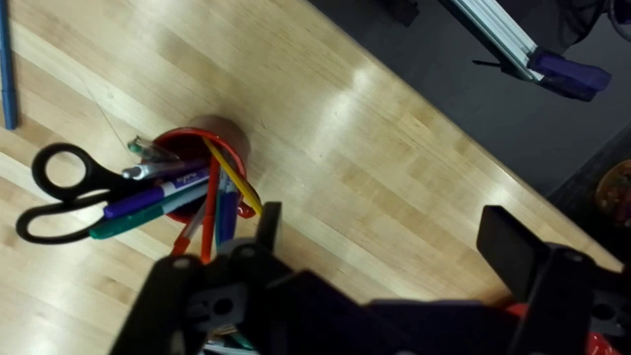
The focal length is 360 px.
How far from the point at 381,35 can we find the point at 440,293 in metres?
1.017

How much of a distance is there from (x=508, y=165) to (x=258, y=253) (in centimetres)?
156.3

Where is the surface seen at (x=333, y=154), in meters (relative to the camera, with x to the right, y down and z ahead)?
(0.019, -0.025, 0.394)

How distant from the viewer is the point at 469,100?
1.352 meters

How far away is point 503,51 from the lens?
446mm

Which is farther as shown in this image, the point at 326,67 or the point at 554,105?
the point at 554,105

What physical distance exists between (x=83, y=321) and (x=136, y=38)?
1.160 ft

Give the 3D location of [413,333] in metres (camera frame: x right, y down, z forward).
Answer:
(0.022, 0.035, 0.081)

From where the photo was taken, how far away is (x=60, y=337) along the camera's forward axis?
462 mm

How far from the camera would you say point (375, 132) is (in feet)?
1.274

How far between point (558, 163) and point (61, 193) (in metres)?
1.669

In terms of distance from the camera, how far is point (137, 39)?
1.126ft

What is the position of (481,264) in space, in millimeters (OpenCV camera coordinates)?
(208, 110, 456)

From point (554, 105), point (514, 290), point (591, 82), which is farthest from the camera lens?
point (554, 105)

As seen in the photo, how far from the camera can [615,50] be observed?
50.84 inches

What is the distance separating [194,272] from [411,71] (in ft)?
4.352

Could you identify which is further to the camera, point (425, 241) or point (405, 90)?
point (425, 241)

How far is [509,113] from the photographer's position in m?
1.376

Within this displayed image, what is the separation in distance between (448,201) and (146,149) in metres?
0.323

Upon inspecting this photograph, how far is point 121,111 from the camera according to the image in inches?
14.41

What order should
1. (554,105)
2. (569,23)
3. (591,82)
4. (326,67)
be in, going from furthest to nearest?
1. (554,105)
2. (569,23)
3. (591,82)
4. (326,67)

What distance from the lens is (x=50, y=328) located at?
17.92 inches

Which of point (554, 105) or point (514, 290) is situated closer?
point (514, 290)
